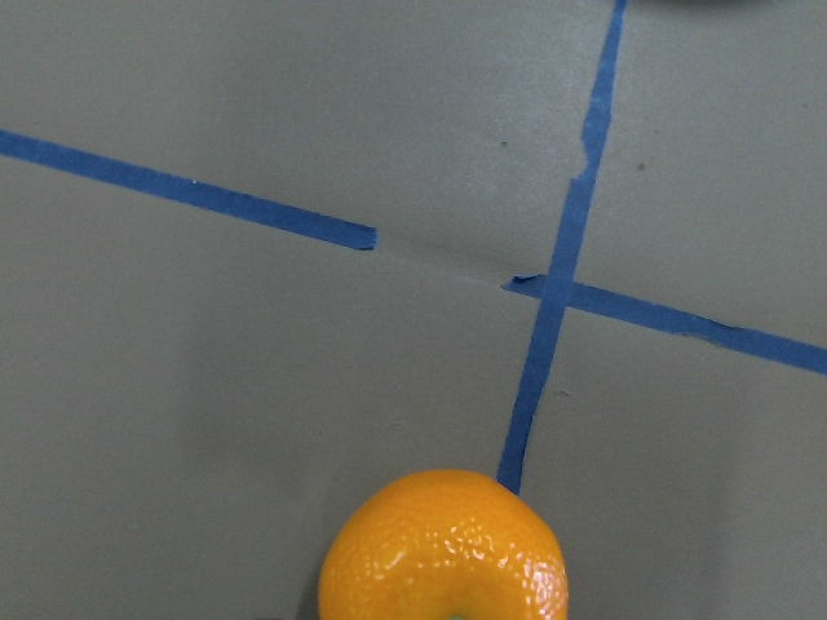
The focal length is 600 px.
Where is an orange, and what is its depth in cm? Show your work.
Pixel: (443, 545)
Edges: (332, 545), (558, 545)
Size in pixels = 558 - 332 = 226 px
Real size ≈ 7.2 cm
Depth = focal length × real size / size in pixels = 600 × 7.2 / 226 = 19.1 cm
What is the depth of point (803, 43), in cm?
24.7
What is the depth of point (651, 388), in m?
0.227
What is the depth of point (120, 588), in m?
0.214
